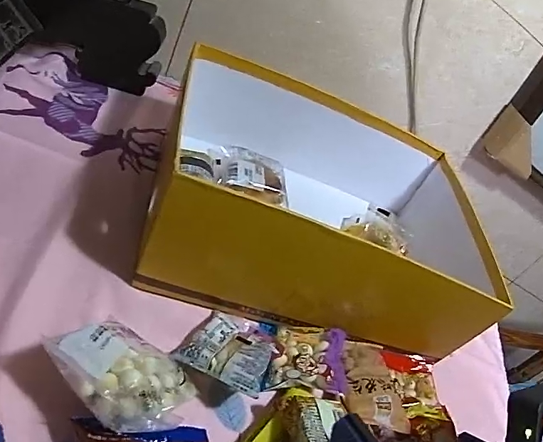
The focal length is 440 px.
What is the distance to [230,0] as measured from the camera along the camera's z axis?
52.4 cm

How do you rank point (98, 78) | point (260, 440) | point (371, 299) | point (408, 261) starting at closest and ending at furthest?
1. point (260, 440)
2. point (408, 261)
3. point (371, 299)
4. point (98, 78)

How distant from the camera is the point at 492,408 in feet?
1.444

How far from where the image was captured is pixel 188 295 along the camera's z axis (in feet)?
1.099

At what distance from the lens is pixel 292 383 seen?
313 mm

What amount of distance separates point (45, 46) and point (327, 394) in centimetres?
53.1

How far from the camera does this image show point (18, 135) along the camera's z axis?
38.5 cm

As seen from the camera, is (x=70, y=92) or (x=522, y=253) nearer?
(x=70, y=92)

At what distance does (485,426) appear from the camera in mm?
417

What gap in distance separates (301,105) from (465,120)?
313 millimetres

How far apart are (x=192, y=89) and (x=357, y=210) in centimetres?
24.6

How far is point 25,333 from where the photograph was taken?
25.7 centimetres

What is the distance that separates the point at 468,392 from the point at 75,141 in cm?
50.6

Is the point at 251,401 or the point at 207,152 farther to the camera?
the point at 207,152

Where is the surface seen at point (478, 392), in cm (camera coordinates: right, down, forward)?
(25.3, 18.1, 44.6)

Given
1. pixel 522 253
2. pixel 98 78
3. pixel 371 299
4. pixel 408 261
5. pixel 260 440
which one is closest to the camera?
pixel 260 440

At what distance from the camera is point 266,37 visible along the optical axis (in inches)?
22.03

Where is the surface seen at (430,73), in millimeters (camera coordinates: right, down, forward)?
(237, -215, 581)

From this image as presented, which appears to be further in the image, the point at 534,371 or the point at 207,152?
the point at 534,371

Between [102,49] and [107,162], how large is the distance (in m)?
0.171

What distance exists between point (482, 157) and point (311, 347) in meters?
0.505

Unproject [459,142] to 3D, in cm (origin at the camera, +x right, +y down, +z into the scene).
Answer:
(30.6, -13.2, 65.4)

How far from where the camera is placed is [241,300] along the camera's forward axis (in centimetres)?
34.0
